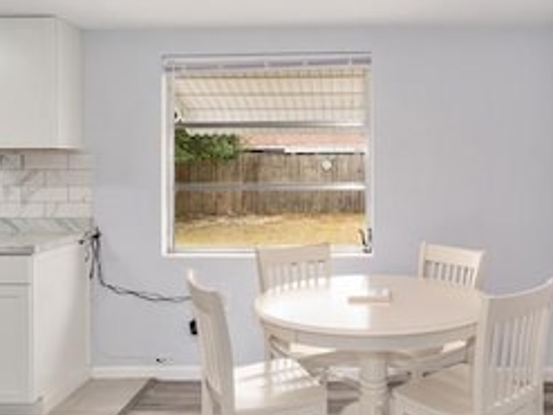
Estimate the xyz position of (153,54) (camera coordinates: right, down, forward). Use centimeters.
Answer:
(-76, -99, 395)

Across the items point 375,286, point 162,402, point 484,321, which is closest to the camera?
point 484,321

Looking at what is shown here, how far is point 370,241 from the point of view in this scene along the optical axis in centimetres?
384

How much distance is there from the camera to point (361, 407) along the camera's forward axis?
2.67 meters

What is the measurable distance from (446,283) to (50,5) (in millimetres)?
2604

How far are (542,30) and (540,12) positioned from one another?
1.25 ft

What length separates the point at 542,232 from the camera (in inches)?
143

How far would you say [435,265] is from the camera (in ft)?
11.2

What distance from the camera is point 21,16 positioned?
12.1 ft

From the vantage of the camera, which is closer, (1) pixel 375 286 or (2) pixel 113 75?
(1) pixel 375 286

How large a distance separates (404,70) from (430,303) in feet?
5.65

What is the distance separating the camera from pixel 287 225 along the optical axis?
412 cm

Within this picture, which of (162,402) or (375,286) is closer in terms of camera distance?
(375,286)

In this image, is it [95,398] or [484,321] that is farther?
[95,398]

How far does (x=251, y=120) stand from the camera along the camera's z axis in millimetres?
4040

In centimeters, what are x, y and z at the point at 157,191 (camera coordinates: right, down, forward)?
(-73, -11, 400)

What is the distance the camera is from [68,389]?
3.82m

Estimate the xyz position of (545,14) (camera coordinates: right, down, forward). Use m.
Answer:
(1.58, -1.12, 3.25)

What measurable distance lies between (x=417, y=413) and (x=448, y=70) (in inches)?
87.8

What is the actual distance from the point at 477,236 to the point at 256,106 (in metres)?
1.69

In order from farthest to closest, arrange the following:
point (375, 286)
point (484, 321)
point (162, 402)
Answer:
point (162, 402), point (375, 286), point (484, 321)

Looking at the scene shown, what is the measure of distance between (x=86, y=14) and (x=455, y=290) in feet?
8.47

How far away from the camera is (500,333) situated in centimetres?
205
